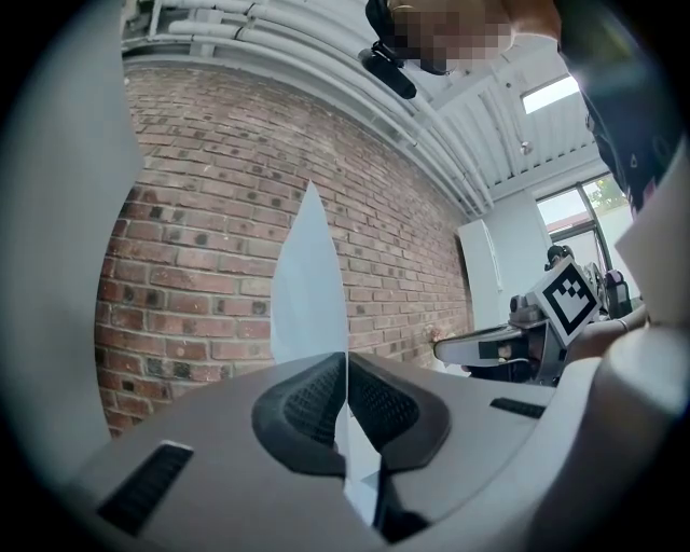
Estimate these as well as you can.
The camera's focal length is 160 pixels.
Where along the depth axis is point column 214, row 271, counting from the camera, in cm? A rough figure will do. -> 38 cm
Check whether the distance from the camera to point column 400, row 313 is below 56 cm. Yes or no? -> No
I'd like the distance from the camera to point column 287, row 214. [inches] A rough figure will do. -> 21 in
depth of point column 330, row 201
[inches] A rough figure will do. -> 26 in
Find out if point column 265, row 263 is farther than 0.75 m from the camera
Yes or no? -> No
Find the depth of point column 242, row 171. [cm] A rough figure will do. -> 47 cm
